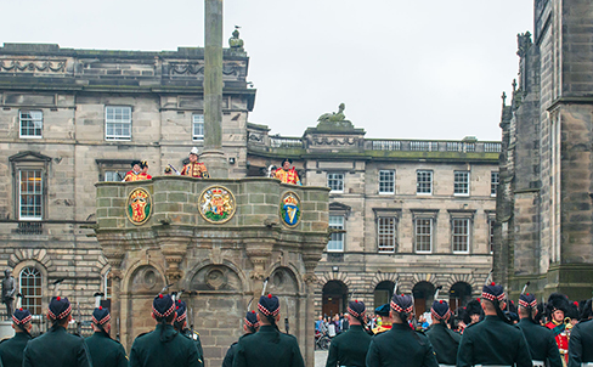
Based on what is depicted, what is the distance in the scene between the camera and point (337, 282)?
63219mm

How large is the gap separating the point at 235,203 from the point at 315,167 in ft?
139

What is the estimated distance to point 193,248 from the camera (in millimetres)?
21070

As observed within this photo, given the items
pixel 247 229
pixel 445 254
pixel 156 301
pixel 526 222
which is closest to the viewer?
pixel 156 301

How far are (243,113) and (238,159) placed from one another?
2407 millimetres

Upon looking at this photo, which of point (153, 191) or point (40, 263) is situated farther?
point (40, 263)

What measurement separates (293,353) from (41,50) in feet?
149

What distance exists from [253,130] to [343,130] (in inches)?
235

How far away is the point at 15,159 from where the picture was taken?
50.6 meters

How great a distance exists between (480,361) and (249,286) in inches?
480

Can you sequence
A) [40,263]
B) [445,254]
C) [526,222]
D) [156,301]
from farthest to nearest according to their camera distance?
1. [445,254]
2. [40,263]
3. [526,222]
4. [156,301]

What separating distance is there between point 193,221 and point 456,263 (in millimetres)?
44265

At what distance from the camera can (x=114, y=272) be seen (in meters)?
22.1

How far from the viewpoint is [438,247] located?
209 feet

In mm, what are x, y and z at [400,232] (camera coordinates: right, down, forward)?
(6439, 3048, 63481)

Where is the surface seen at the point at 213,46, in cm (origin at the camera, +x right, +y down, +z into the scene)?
(-195, -321, 2428)

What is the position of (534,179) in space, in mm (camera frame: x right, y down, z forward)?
(9028, -161, 38833)

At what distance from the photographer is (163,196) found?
2097cm

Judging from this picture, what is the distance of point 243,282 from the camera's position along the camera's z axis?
2115 centimetres

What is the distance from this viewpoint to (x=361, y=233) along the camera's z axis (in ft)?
207

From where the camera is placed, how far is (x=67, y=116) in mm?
51107

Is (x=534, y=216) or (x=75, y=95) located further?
(x=75, y=95)

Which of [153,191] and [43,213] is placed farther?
[43,213]
